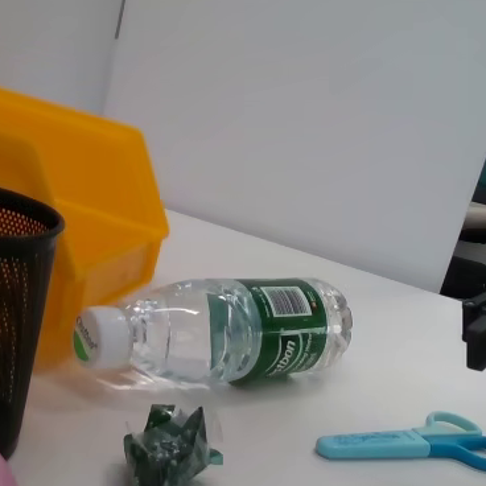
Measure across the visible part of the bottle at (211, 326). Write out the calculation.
Real span ≈ 5.7 cm
Edge pixels: (211, 280), (213, 380)
Apparent span = √((213 - 211)² + (380 - 280)²) = 100 px
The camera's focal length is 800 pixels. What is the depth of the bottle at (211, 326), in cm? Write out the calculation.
Depth = focal length · real span / apparent span = 800 · 5.7 / 100 = 45.6 cm
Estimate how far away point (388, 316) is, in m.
0.681
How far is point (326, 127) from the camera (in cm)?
81.2
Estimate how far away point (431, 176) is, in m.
0.794
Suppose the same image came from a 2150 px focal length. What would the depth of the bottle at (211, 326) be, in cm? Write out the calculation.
Depth = focal length · real span / apparent span = 2150 · 5.7 / 100 = 122.5 cm
